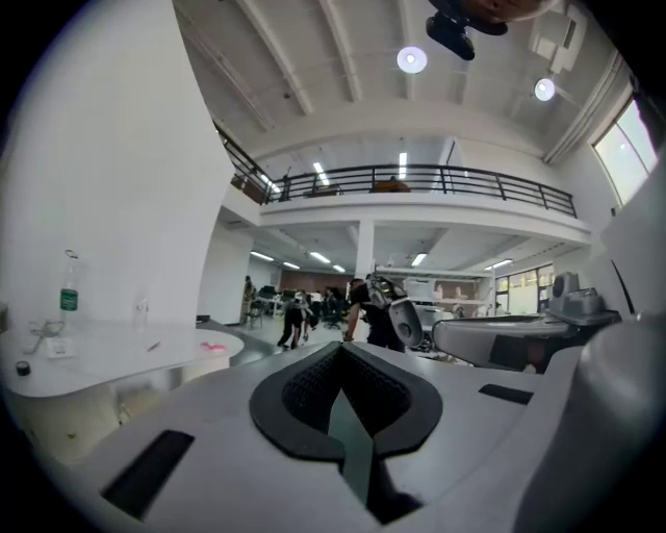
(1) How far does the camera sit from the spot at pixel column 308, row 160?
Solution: 194.1 in
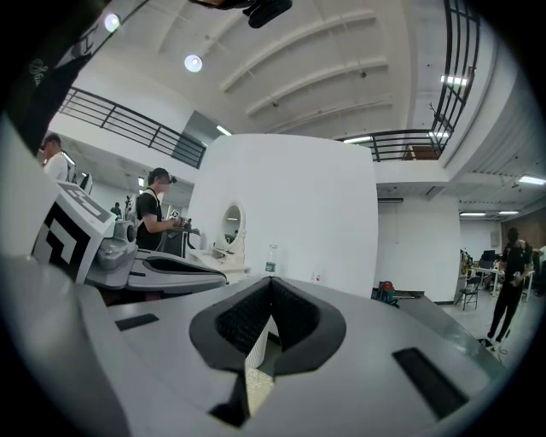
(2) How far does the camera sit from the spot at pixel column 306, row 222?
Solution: 44.2 in
